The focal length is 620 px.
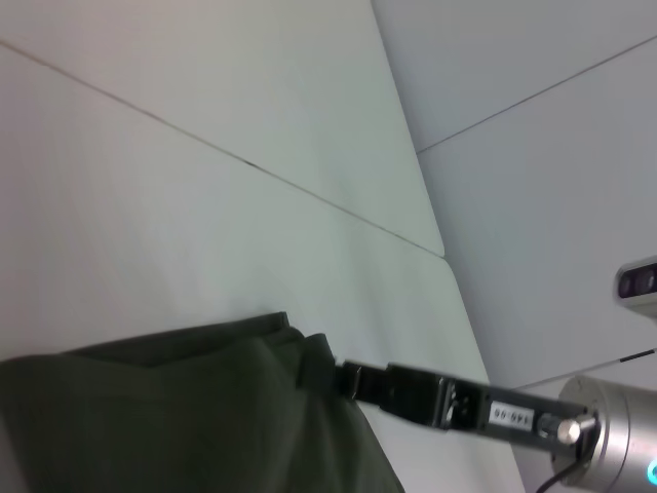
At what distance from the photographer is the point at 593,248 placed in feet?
2.720

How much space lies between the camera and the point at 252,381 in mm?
347

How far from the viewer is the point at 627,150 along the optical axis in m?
0.824

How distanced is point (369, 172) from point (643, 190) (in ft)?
1.171

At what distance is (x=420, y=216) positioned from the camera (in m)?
0.874

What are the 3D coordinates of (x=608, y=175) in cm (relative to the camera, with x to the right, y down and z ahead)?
(37.7, -10.0, 83.2)

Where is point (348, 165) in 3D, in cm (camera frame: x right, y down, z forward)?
(3.0, -9.6, 70.8)

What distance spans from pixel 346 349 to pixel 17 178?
1.006ft

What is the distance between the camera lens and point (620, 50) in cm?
84.6

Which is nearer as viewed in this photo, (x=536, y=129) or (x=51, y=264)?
(x=51, y=264)

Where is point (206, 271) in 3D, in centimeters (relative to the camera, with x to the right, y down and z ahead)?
(-7.6, 1.4, 41.1)

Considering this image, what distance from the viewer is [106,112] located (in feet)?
1.272

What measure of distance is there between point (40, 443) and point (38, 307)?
2.58 inches

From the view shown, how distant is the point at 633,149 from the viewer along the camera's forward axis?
0.820 meters

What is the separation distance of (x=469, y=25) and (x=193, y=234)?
0.721 meters

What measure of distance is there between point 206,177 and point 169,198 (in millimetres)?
53

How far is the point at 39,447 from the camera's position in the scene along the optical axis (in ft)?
0.841

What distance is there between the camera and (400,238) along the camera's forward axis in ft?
2.515

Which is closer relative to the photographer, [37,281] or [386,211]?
[37,281]

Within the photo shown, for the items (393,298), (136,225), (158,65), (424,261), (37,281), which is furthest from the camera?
(424,261)

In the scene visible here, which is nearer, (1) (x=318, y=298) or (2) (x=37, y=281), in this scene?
(2) (x=37, y=281)

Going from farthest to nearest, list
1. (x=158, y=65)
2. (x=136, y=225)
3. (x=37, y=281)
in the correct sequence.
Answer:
(x=158, y=65) > (x=136, y=225) > (x=37, y=281)

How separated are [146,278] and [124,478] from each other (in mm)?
119
